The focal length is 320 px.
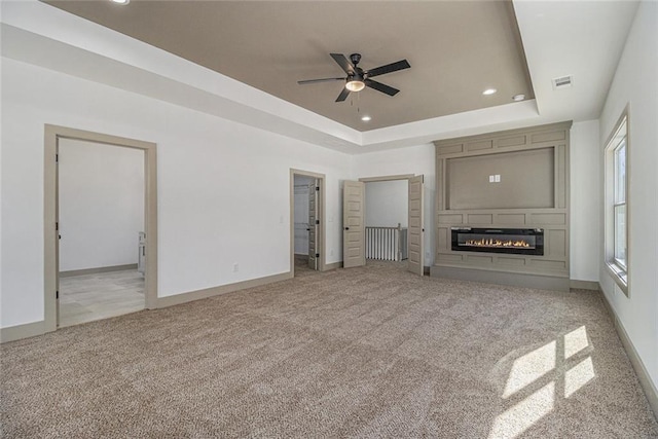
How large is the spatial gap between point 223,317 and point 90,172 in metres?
5.24

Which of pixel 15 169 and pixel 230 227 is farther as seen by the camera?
pixel 230 227

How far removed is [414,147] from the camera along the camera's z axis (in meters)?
7.05

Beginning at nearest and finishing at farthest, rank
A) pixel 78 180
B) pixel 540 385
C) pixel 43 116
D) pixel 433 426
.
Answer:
pixel 433 426 → pixel 540 385 → pixel 43 116 → pixel 78 180

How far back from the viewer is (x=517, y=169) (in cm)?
581

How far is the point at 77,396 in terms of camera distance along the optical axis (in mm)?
2191

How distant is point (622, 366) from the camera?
2572 millimetres

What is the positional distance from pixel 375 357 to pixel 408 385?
48cm

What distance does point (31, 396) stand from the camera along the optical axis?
218 centimetres

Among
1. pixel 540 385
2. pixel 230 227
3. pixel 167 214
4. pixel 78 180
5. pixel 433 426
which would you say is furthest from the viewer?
pixel 78 180

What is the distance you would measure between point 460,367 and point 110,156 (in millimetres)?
7838

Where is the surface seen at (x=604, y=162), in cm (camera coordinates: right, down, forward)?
(387, -80, 448)

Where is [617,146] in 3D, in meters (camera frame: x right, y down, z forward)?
(3.65, -0.93, 4.04)

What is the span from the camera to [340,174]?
25.3ft

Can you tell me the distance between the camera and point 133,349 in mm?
2965

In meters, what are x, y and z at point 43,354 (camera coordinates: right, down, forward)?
(-2.56, 1.21, 2.86)

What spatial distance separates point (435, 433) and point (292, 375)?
1095 mm

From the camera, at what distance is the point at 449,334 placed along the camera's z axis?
3.28 meters

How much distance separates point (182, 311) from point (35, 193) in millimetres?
2027

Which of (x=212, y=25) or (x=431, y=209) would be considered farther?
(x=431, y=209)

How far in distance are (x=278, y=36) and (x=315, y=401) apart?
3.27 metres

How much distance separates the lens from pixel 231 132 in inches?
204

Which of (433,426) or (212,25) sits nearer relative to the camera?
(433,426)
